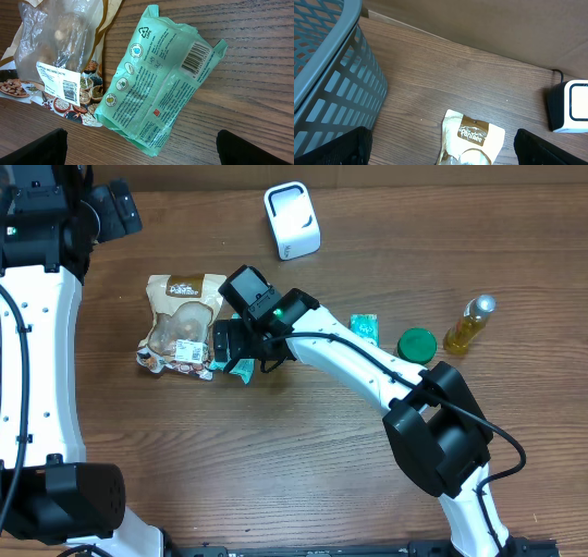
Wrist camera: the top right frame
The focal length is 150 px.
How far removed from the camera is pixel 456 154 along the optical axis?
0.341m

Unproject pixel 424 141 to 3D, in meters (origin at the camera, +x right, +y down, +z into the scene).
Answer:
(-0.042, 0.148, 0.373)

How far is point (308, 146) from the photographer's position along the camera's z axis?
0.553 ft

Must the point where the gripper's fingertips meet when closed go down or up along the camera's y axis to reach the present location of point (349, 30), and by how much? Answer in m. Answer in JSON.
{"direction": "up", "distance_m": 0.090}

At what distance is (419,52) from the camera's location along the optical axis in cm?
46.5

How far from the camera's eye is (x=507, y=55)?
46.3cm

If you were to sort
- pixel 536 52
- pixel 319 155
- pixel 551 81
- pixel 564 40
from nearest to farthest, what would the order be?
pixel 319 155, pixel 564 40, pixel 536 52, pixel 551 81

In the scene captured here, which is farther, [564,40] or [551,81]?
[551,81]

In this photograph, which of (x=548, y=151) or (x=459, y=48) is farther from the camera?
(x=459, y=48)

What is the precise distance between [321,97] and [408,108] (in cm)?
25.2

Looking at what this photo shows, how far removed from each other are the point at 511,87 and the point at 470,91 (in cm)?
12.2

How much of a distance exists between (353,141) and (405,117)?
322 mm

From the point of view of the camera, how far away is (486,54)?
0.467m

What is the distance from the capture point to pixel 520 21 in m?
0.342

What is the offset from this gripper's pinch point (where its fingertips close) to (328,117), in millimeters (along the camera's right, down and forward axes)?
(-142, 11, 92)

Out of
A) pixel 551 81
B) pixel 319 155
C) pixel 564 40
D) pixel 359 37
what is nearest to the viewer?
pixel 319 155

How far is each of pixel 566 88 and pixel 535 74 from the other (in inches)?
4.46

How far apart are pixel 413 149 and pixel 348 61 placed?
10.45 inches

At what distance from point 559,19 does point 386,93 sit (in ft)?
1.398

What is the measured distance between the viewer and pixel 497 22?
368 millimetres

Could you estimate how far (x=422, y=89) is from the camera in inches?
16.62

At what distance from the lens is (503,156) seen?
0.364 m

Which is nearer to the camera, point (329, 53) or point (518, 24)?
point (329, 53)

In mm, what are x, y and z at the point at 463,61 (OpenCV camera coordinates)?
(68, -67, 456)

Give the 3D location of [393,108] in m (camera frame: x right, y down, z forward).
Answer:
(-0.131, 0.067, 0.401)

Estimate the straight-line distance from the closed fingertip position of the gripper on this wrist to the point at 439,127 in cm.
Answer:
30.3

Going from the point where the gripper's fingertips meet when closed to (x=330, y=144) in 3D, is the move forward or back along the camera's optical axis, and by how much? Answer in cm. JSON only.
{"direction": "back", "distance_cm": 2.7}
